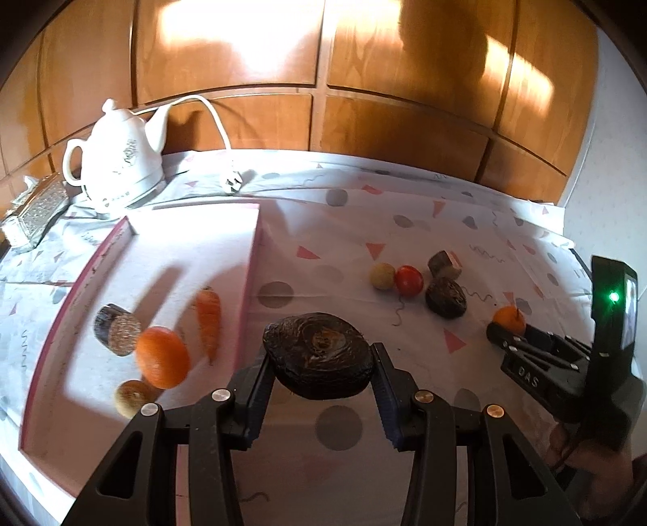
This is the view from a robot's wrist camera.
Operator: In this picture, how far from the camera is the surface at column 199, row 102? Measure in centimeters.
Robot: About 33.3 cm.
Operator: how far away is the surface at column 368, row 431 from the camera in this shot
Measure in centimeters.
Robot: About 13.8 cm.
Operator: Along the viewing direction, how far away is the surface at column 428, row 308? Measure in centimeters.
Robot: About 22.3 cm.
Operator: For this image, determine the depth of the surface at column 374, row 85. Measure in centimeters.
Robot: About 33.7 cm.
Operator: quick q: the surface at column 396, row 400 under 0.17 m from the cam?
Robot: Yep.
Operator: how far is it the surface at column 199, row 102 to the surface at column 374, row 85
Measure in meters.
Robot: About 0.324 m.
